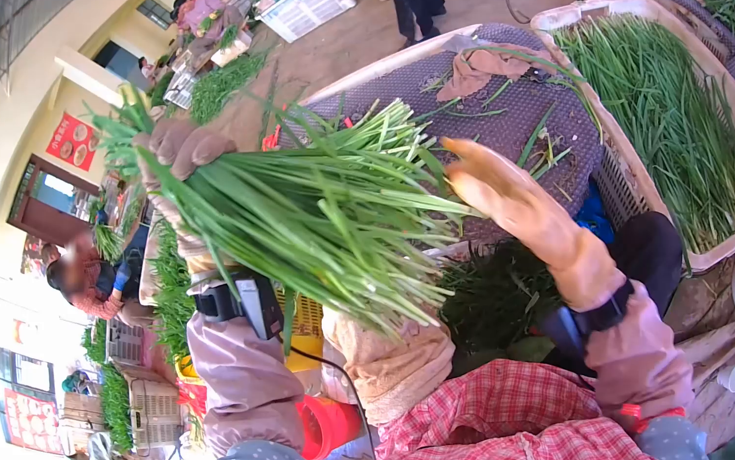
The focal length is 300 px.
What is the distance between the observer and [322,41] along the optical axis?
1.61 metres

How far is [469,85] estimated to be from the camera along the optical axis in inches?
20.56

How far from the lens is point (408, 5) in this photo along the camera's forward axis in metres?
0.98

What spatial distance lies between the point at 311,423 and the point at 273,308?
2.577 feet

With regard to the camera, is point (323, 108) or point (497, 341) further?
point (323, 108)

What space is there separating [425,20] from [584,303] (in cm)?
128.9

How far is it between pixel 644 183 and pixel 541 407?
1.247 ft

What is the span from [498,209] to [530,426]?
0.844 ft

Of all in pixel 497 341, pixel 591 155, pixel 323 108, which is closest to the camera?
pixel 591 155

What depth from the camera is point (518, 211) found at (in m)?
0.23

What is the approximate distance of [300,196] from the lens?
233 millimetres

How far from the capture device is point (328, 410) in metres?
0.70

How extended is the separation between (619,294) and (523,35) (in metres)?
0.60

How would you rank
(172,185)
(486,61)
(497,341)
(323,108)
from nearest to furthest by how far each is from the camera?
(172,185), (486,61), (497,341), (323,108)

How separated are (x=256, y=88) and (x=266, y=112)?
408mm

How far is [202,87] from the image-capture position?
2.06m

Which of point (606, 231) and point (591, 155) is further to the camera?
point (606, 231)

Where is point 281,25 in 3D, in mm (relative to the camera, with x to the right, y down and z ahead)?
(-607, -1413, 1670)

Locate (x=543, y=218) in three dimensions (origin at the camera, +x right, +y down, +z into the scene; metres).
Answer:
(0.148, -0.010, 0.223)

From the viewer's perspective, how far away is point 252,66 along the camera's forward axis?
200.9 centimetres

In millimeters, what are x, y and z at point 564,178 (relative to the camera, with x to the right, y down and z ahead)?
(307, -81, 392)

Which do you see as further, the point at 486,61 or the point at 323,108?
the point at 323,108

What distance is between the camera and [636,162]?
1.106 ft
